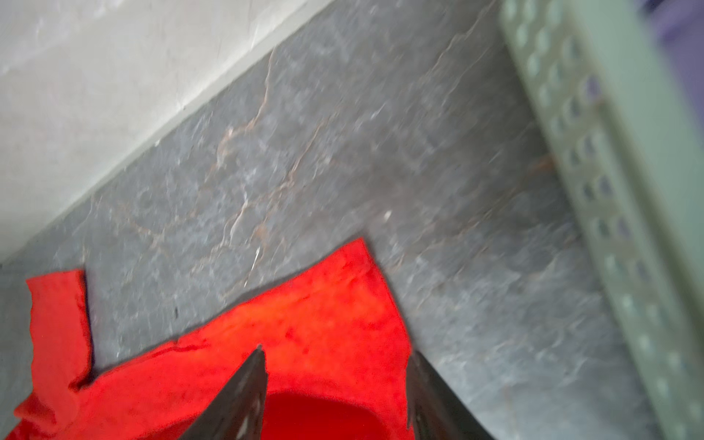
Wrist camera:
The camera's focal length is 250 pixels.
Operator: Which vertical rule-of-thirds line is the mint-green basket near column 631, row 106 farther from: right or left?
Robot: left
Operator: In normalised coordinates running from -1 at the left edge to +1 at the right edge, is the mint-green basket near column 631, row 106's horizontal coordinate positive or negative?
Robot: positive
